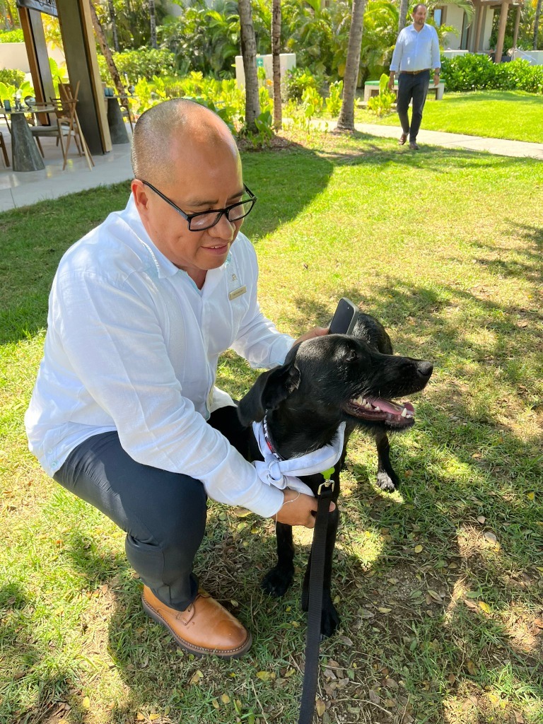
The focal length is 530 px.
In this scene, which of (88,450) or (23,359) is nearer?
(88,450)

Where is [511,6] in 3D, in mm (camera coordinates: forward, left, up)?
(36844, -16820, 24896)

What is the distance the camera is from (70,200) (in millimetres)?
7844

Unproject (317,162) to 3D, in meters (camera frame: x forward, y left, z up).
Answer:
(10.14, -0.88, 3.85)

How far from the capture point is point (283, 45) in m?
24.5

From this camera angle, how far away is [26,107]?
30.3ft

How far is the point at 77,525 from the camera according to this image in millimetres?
2729

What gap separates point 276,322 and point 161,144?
2857mm

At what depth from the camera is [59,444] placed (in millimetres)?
2061

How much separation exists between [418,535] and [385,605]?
0.45 metres

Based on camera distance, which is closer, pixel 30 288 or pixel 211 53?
pixel 30 288

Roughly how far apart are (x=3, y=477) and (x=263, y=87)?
46.7 ft

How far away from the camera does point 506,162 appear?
370 inches

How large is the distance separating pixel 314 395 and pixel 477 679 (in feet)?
4.08

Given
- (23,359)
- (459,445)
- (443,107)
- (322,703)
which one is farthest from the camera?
(443,107)

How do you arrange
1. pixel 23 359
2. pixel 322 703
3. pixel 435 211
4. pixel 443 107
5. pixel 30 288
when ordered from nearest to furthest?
pixel 322 703
pixel 23 359
pixel 30 288
pixel 435 211
pixel 443 107

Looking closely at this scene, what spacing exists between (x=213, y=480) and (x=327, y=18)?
26761 millimetres

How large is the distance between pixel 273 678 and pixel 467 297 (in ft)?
12.3

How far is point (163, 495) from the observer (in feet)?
6.13

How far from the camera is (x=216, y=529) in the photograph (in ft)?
9.03

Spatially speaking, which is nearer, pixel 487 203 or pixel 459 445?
pixel 459 445

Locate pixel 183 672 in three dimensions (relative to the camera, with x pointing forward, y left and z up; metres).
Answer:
(2.09, 0.35, -1.23)

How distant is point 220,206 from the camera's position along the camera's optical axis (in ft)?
5.78
